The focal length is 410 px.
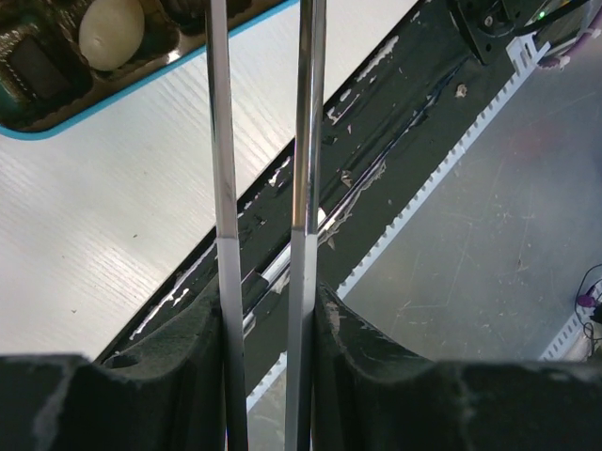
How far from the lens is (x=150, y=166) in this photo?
24.8 centimetres

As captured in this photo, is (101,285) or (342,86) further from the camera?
(342,86)

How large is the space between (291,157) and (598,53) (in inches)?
14.28

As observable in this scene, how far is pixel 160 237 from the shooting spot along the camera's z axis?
0.263 m

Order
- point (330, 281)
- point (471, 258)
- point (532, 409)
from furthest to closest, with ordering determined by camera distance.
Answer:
point (471, 258) > point (330, 281) > point (532, 409)

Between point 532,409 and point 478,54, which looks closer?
point 532,409

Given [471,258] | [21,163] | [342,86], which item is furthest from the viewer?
[471,258]

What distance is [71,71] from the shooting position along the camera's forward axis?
182mm

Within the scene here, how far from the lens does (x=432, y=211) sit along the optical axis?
37.8 cm

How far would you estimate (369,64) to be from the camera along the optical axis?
30.5cm

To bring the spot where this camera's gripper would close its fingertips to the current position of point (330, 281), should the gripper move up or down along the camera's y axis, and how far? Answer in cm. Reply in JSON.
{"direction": "down", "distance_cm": 2.7}

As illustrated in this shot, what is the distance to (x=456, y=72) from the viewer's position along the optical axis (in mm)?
346

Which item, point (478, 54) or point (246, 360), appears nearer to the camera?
point (246, 360)

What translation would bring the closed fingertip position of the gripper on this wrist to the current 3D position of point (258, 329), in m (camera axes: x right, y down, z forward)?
(-0.022, 0.063, 0.169)

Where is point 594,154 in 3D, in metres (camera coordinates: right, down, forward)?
(0.332, -0.081, 0.480)

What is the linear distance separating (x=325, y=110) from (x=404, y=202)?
0.370 feet

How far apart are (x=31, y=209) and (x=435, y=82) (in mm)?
307

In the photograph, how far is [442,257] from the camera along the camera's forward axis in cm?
40.3

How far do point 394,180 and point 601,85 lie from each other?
28.5cm

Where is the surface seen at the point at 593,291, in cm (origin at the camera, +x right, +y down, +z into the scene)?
(38.9, 8.9, 56.4)

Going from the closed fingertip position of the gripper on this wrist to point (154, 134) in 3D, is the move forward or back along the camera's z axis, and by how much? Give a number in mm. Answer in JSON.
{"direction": "forward", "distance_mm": 95}

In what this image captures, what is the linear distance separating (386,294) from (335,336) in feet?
0.998

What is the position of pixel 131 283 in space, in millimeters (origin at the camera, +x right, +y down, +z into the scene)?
(-113, 38, 262)

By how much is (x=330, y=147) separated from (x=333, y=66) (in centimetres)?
5.7

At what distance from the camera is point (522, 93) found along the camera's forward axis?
0.394 m

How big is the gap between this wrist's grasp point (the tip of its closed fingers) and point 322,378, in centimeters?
6.8

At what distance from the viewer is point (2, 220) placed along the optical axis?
21.6cm
